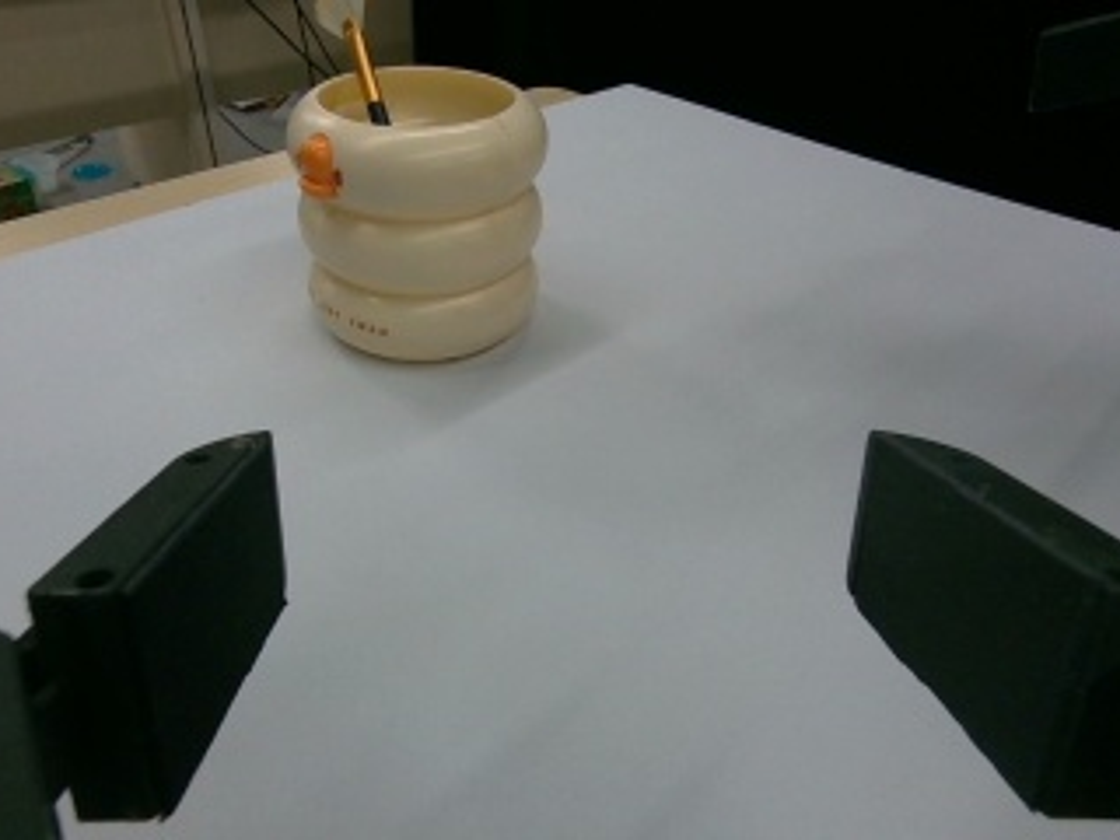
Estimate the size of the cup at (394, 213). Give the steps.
Actual size ≈ 9.7 cm
Edge pixels: (299, 213), (540, 213)
Size in pixels = 540 − 299 = 241 px
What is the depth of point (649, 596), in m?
0.231
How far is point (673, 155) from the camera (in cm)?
53.2
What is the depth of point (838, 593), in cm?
23.7
